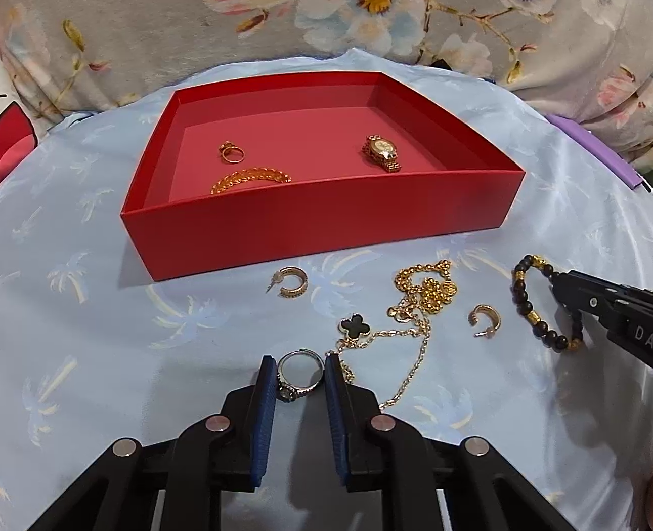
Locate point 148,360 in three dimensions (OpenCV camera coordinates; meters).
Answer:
(-0.083, 0.044, 0.124)

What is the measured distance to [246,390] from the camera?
0.10 meters

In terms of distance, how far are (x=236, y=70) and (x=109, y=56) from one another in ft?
0.72

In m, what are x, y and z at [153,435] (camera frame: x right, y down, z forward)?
(-0.071, 0.070, 0.100)

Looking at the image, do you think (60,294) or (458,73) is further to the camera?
(458,73)

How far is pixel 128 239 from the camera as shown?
18.1 centimetres

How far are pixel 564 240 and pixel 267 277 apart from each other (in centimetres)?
24.1

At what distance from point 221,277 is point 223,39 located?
43.9cm

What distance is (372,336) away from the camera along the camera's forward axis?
14.2cm

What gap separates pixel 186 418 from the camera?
108 mm

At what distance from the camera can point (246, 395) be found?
9.2 centimetres

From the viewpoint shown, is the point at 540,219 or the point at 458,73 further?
the point at 458,73

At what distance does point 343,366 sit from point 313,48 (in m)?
0.51

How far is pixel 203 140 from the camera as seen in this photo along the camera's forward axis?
278 mm

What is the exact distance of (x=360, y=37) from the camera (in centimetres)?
42.5

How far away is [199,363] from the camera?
12.6 cm

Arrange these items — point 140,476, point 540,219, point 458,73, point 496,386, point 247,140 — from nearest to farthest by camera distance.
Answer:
point 140,476
point 496,386
point 540,219
point 247,140
point 458,73
